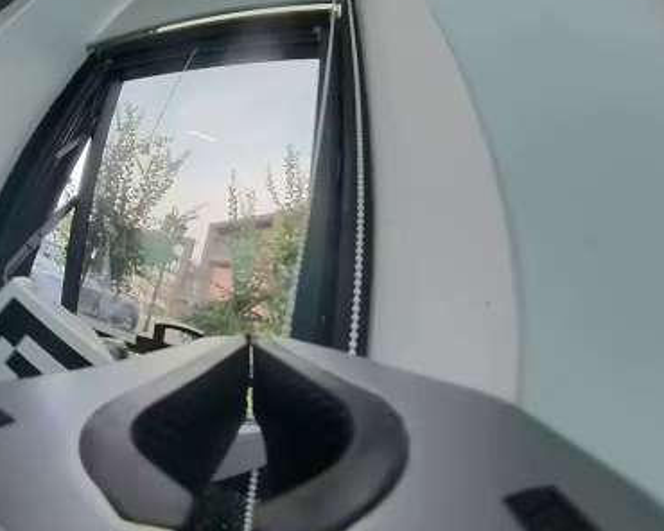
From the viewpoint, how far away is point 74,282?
50.9 centimetres

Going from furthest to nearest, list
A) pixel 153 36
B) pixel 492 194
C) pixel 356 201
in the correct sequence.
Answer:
pixel 153 36
pixel 356 201
pixel 492 194

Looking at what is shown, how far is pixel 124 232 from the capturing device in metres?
0.517

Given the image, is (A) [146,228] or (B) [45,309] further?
(A) [146,228]

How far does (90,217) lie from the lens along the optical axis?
0.512 metres

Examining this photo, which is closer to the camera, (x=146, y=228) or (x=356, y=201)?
(x=356, y=201)

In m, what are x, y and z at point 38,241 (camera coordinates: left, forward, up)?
(0.703, 0.416, 0.017)

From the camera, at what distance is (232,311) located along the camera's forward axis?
526mm

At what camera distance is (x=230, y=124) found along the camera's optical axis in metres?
0.525

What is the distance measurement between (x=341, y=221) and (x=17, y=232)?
0.697m

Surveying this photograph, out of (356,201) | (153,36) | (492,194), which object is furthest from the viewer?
(153,36)

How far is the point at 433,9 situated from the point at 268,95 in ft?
1.797

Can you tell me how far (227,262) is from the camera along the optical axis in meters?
0.528

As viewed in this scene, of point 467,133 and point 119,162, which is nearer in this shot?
point 467,133

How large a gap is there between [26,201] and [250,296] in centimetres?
57.2

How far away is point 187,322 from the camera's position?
52.2 cm

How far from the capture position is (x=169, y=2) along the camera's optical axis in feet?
1.451

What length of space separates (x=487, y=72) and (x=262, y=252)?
1.622 feet

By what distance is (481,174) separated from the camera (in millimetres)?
82

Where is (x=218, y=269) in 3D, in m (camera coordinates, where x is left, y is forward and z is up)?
(0.231, 0.527, -0.016)

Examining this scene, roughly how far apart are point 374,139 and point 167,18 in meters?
0.655

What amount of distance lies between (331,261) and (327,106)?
0.258 meters

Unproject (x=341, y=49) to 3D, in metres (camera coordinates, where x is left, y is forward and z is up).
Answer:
(-0.043, 0.430, 0.414)
